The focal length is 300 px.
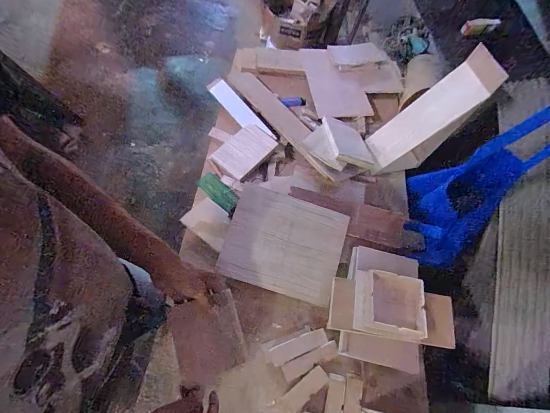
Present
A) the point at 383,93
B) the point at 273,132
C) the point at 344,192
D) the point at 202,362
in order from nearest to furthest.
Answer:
the point at 202,362 → the point at 344,192 → the point at 273,132 → the point at 383,93

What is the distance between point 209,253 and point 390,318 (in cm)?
38.1

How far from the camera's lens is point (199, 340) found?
1.617ft

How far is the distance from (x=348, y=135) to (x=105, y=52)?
2.047 metres

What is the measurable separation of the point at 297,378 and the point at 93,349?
36.5 centimetres

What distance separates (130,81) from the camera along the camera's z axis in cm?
191.6

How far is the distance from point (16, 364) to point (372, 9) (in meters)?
1.802

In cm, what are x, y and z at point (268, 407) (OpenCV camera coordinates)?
(-1.1, 35.8, 51.5)

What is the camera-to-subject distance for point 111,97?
1824 mm

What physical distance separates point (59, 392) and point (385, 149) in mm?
786

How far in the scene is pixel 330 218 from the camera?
0.653 metres

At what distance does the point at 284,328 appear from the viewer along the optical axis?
58.7 centimetres

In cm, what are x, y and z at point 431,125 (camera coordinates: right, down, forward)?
(36.7, -18.8, 70.2)

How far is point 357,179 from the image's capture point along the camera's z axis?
0.784 meters

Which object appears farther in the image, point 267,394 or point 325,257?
point 325,257

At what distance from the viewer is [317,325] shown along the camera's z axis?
0.588 m

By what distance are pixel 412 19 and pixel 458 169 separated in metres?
0.907

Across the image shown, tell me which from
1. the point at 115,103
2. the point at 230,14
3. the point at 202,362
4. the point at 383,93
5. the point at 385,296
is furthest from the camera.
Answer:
the point at 230,14

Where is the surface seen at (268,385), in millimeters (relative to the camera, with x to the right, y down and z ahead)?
(-11, 329, 532)

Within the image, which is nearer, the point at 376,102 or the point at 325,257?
the point at 325,257

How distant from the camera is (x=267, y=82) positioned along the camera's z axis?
3.057 feet

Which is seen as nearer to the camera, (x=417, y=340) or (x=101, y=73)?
(x=417, y=340)

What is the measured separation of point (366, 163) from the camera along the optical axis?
2.418 ft
